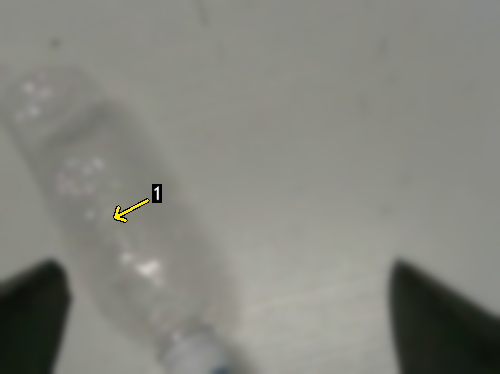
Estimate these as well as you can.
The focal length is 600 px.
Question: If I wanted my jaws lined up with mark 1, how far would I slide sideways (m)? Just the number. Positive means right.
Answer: -0.078

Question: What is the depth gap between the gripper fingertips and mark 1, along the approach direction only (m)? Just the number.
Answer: 0.145

